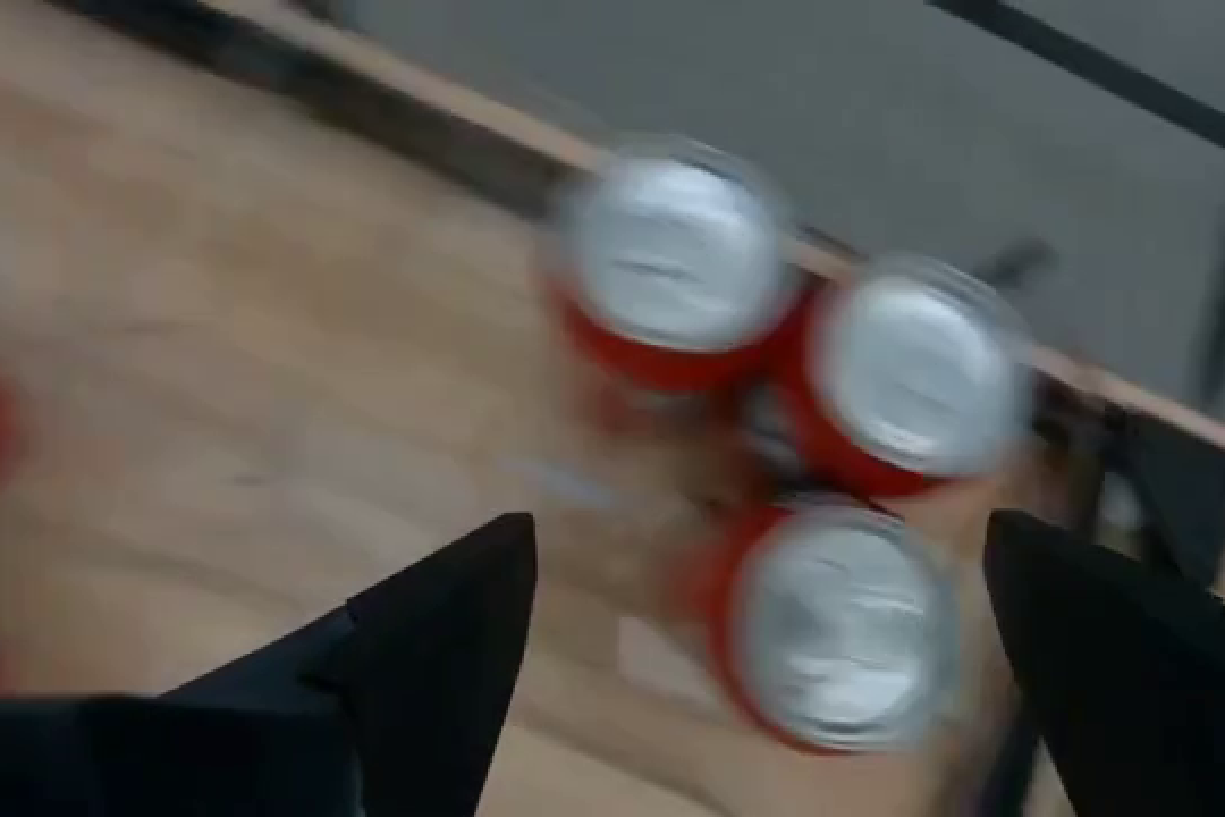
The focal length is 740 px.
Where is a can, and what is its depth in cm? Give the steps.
Position in the image: (822, 600)
Opposite edges: (824, 495), (824, 752)
Apparent span = 752 − 495 = 257 px
True span ≈ 5.9 cm
Depth = focal length × true span ÷ apparent span = 740 × 5.9 ÷ 257 = 17.0 cm
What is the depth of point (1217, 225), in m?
1.427
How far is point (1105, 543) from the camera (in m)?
0.303
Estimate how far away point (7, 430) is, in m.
0.266
